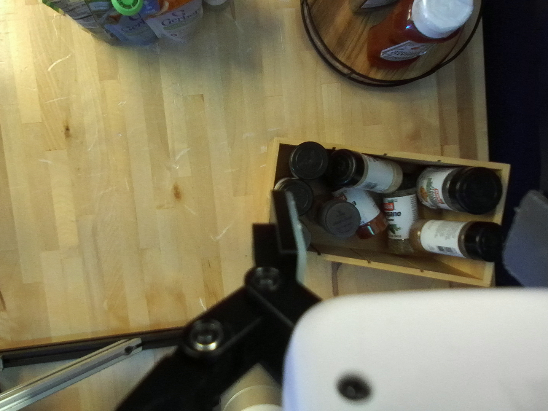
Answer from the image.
Which one's nearer, the crinkly plastic pouches at [178, 22] or point [137, 218]?
(A) the crinkly plastic pouches at [178, 22] (B) point [137, 218]
Answer:
A
How much is the distance from the crinkly plastic pouches at [178, 22] to point [370, 16]?
(A) 26.1 centimetres (B) 12.3 centimetres
Answer:
A
So how far away from us is point [117, 73] in this picture?
(A) 111.6 centimetres (B) 77.4 centimetres (C) 53.7 centimetres
Answer:
C
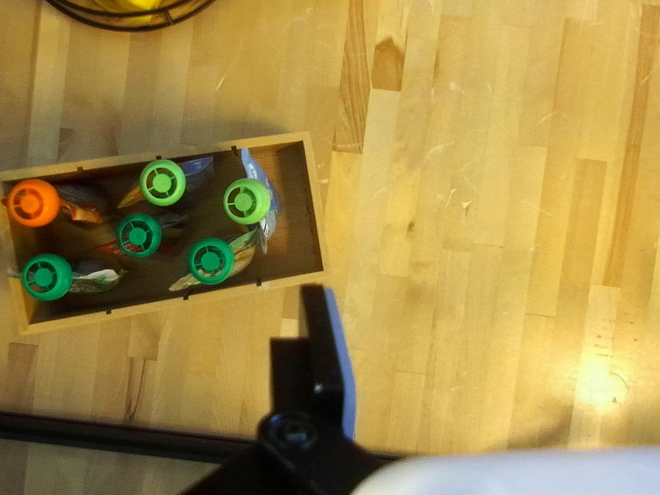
Which one's nearer, the orange cap at [33, 205] or point [479, 431]?
(A) point [479, 431] (B) the orange cap at [33, 205]
Answer:
B
How much is the distance from point [479, 431] to the orange cap at [33, 205]?
(A) 45.2 centimetres (B) 91.9 centimetres
Answer:
A
So how far away from us is point [124, 150] in this picture?
(A) 59.7 centimetres (B) 10.1 centimetres (C) 33.0 centimetres (D) 18.3 centimetres
Answer:
A
